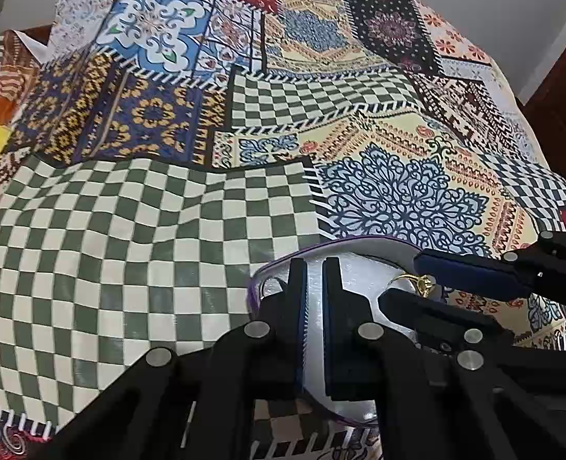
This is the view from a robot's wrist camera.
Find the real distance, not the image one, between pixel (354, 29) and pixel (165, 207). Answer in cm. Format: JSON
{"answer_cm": 48}
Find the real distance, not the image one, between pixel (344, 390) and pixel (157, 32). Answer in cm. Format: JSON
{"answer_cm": 37}
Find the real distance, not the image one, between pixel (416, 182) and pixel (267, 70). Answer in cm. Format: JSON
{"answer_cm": 23}
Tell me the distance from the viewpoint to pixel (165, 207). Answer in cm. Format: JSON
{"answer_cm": 20}
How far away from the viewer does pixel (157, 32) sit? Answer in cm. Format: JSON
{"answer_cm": 29}
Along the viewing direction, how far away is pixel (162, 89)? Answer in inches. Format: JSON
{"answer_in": 11}
